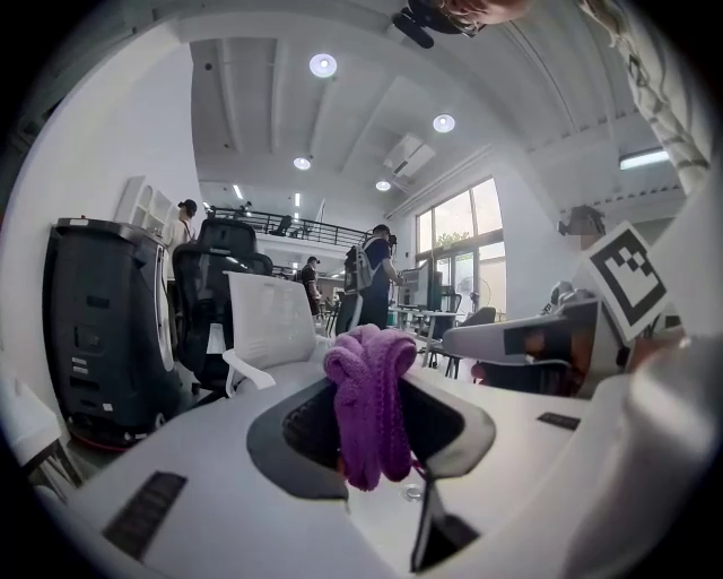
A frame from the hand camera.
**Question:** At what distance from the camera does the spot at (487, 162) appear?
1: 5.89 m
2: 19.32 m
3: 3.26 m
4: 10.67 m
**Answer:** 3

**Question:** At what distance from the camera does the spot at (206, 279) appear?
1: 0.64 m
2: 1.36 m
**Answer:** 1

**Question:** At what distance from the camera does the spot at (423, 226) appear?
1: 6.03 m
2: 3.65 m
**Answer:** 1

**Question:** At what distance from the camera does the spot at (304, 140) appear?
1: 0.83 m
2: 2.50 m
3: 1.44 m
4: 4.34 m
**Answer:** 4

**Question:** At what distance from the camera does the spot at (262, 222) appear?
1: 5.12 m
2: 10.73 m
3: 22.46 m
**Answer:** 1

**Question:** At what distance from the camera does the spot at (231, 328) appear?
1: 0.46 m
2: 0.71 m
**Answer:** 2

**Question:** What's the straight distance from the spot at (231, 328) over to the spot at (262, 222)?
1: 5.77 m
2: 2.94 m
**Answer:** 1

